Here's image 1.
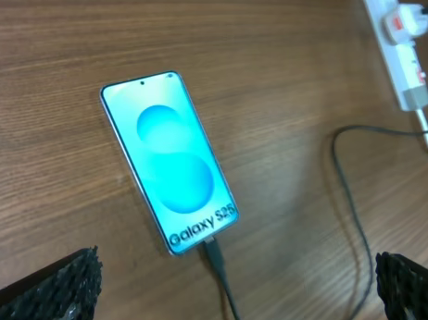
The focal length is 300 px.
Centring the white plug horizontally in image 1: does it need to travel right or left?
left

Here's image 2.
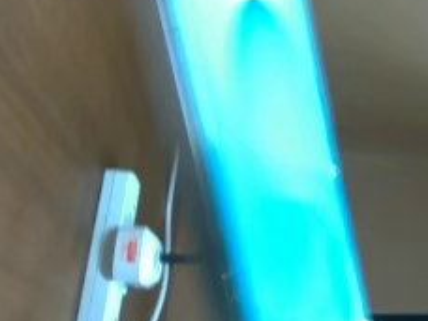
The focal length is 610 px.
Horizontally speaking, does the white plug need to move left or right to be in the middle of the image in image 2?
right

